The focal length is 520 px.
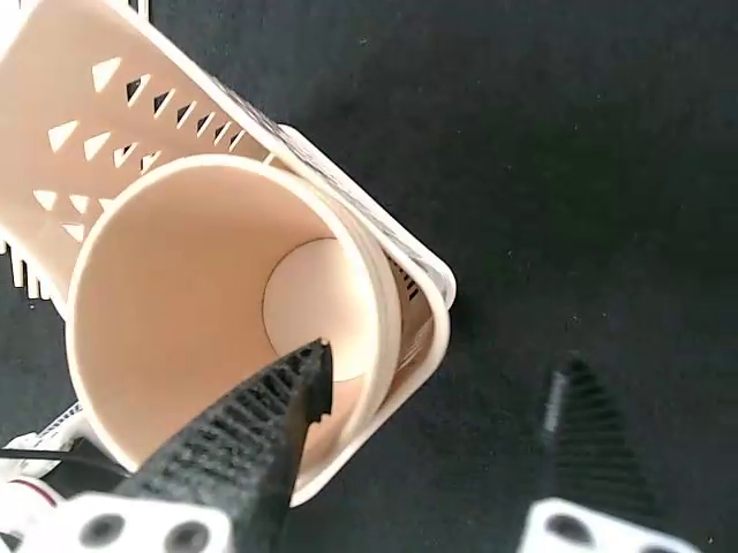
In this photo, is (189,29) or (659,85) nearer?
(659,85)

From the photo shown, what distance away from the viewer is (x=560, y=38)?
0.253 m

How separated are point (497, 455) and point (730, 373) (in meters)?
0.120

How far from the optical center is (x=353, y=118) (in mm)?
278

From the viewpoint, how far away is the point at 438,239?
0.899 feet

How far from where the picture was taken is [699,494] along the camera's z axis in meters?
0.263

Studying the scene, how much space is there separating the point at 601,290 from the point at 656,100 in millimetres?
94

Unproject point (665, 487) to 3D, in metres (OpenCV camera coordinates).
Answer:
(0.153, 0.111, 0.265)

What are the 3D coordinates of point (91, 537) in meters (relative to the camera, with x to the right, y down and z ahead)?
(-0.037, 0.037, 0.072)

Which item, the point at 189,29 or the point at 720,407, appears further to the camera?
the point at 189,29

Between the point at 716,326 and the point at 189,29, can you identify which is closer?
the point at 716,326

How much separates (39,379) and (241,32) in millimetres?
252

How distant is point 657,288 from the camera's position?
25.7 centimetres

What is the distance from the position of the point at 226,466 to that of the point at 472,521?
240mm

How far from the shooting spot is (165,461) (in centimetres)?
8.8

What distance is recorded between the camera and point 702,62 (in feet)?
0.798

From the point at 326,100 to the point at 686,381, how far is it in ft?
0.758

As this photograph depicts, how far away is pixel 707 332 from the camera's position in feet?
0.834

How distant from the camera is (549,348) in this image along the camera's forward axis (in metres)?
0.269

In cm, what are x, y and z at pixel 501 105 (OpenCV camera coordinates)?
(6.9, -8.2, 26.1)

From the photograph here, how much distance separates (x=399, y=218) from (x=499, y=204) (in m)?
0.052
